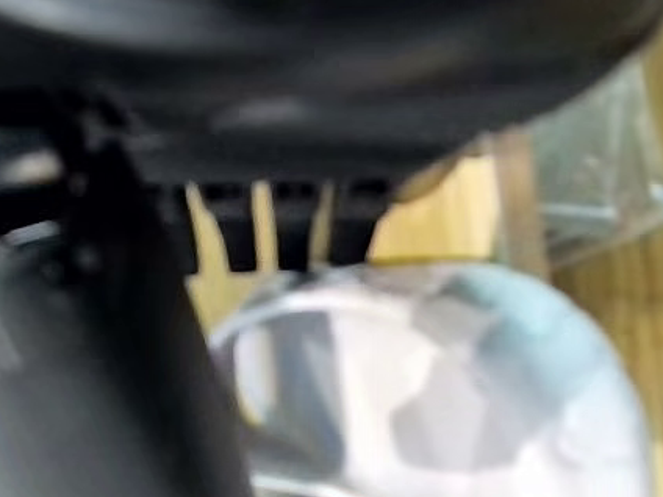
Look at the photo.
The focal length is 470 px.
What depth does the camera see pixel (415, 303) at in cm? 13.2 cm
What depth does the camera see pixel (555, 366) at in cm? 12.5 cm
What depth does the camera see pixel (50, 455) at in cm? 5.9 cm
What depth does the camera see pixel (388, 236) at in cm? 16.2 cm
What depth does the camera see pixel (110, 404) at in cm? 6.1 cm
What depth does the camera see pixel (502, 366) at in cm? 12.5 cm
